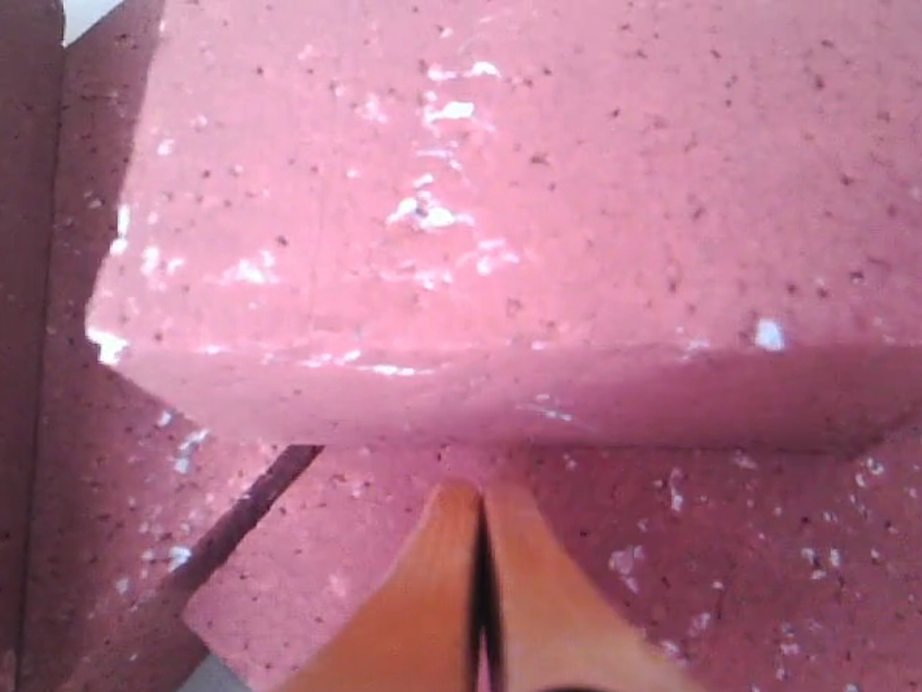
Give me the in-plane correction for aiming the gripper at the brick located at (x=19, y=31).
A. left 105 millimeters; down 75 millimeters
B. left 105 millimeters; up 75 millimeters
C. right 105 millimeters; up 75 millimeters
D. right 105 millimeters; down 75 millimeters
B
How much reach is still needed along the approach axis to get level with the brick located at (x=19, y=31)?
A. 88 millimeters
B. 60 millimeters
A
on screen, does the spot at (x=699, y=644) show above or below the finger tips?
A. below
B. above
A
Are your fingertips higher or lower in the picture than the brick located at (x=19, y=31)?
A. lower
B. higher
A
